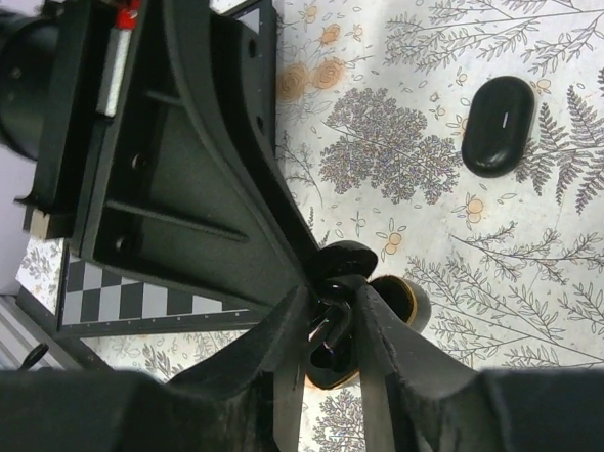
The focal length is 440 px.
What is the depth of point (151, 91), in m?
0.144
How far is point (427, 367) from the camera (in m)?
0.079
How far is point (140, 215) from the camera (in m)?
0.159
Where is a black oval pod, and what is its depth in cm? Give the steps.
Pixel: (503, 103)
Opposite edges: (485, 176), (510, 77)
Size in the image = √((510 − 485)² + (176 − 77)²) = 102 px
Physical size ≈ 6.5 cm
Distance = focal length × physical size / size in the image = 440 × 6.5 / 102 = 28.0 cm
